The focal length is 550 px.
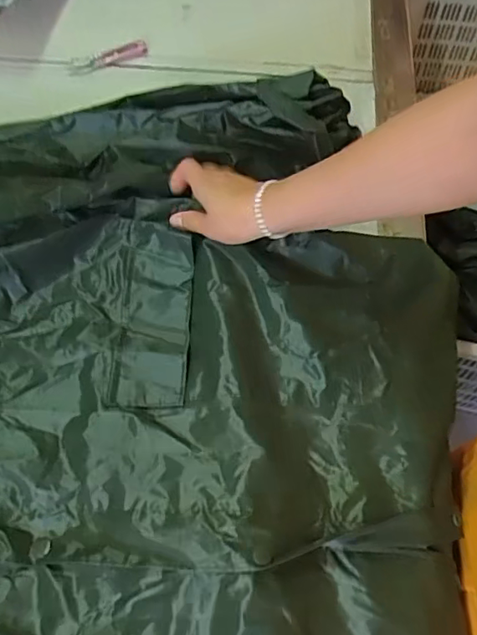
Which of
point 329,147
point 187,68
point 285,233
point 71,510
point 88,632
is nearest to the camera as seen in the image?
point 88,632

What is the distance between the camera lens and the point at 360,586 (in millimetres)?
389

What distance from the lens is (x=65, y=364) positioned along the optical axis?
0.482 meters

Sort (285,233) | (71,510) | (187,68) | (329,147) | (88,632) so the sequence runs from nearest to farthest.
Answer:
(88,632) → (71,510) → (285,233) → (329,147) → (187,68)

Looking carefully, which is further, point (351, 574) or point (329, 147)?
point (329, 147)

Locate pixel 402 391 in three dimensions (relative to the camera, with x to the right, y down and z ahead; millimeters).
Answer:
(140, 63, 463)

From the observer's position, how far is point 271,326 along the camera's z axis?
490 millimetres

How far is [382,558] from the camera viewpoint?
0.400m

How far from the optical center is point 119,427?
0.449m

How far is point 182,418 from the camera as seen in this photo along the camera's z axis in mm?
454

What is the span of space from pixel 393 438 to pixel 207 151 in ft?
1.089

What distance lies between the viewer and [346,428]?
0.444 metres

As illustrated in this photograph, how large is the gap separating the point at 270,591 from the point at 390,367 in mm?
209

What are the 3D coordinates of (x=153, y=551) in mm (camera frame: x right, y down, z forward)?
(-62, 172, 397)

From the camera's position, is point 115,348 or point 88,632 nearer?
point 88,632

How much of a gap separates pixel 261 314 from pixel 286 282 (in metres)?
0.037

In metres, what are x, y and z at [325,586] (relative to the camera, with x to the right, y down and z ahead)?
(0.063, 0.194, 0.389)

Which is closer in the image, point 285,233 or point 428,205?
point 428,205

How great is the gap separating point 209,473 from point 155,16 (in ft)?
2.096

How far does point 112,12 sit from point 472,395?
100.7 cm

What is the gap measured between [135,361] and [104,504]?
0.122m

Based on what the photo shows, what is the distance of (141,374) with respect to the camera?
473mm

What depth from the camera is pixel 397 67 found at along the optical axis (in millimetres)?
786
